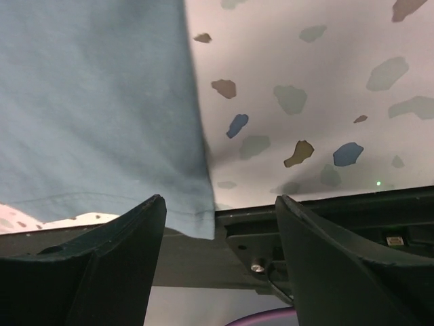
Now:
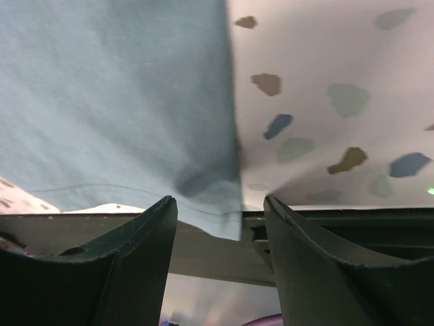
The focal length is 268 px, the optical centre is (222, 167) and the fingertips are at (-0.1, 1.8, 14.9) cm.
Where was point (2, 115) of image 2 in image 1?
out of view
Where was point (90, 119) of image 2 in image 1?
[71, 127]
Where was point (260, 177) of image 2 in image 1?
[227, 175]
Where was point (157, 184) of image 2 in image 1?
[135, 188]
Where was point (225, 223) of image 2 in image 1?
[199, 223]
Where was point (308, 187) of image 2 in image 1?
[270, 181]
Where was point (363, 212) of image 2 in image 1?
[320, 202]
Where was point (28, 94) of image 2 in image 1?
[13, 105]
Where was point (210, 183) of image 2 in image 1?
[183, 183]
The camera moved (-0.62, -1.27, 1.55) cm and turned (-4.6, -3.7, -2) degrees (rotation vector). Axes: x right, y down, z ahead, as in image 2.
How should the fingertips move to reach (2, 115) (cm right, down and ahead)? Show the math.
Match in image 1: out of view, so can't triangulate
Depth ≈ 15.4 cm
Right of the camera ≈ -12.9 cm
Down from the camera ≈ -3.0 cm
Offset = (right, down, depth) - fingertips = (-12.9, -3.0, 15.4) - (-0.1, 1.8, 14.9) = (-12.8, -4.8, 0.5) cm
Is that point where the fingertips would close? no
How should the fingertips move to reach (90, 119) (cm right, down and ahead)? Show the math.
Match in image 1: (71, 127)
Lens distortion: small
With the camera's turn undone = (71, 127) rotated by (4.6, 3.7, 2) degrees = (93, 102)
Shift in y = 102 - 119 = -17 px
Pixels from centre = 102 - 167 = -65 px
Depth = (focal length × move down - pixels from centre × move ahead) / shift = (268 × (-1.27) - (-65) × 1.55) / (-17) = (-340.36 - (-100.75)) / (-17) = -239.61 / (-17) = 14.1 cm
Right of the camera = (x - centre x) × depth / focal length = (90 - 222) × 14.1 / 268 = -6.9 cm
Down from the camera = (y - centre y) × depth / focal length = (119 - 167) × 14.1 / 268 = -2.5 cm
Offset = (right, down, depth) - fingertips = (-6.9, -2.5, 14.1) - (-0.1, 1.8, 14.9) = (-6.8, -4.3, -0.8) cm
Is that point where the fingertips would close? no
